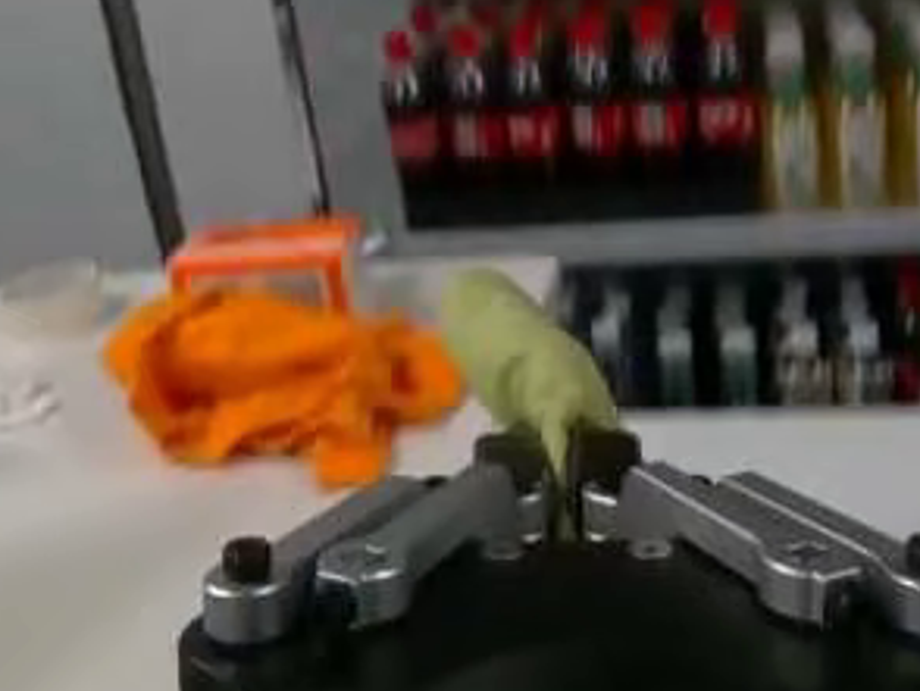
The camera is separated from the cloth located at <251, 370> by 72.9cm.
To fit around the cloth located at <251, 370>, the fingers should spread 10.9cm.
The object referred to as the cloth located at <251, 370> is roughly 25.0cm long.
